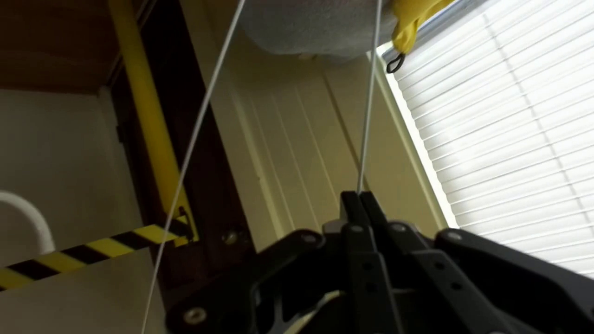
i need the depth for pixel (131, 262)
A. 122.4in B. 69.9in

B.

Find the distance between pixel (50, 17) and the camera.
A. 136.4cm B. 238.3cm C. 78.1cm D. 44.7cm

A.

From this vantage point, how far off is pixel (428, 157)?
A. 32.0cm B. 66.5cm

B.

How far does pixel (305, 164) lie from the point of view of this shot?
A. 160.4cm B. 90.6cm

B.

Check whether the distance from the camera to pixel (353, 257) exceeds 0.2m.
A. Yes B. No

B.

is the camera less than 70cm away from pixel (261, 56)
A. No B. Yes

A.

